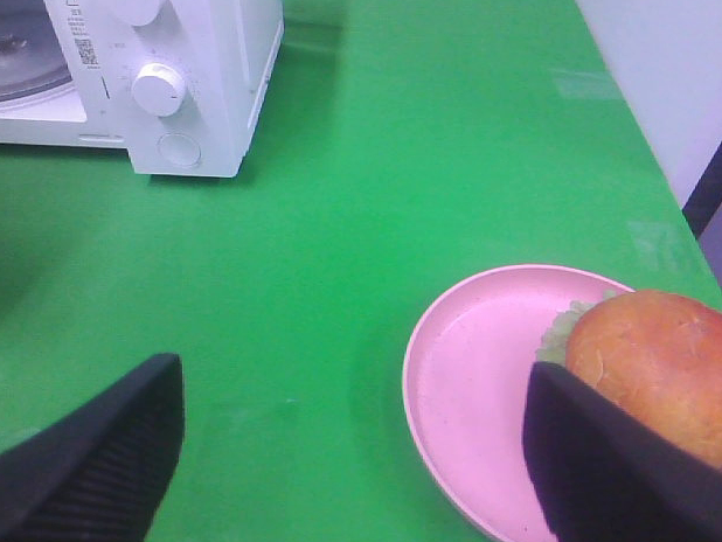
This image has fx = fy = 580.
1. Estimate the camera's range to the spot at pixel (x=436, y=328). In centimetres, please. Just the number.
42.0
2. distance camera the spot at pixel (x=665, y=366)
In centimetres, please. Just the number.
28.9
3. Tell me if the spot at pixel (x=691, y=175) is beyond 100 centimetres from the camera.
Nope.
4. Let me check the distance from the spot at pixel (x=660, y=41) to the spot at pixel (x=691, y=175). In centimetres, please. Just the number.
13.9
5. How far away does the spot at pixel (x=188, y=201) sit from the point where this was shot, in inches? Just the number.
20.3
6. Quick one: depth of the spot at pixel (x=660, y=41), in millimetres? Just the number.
577
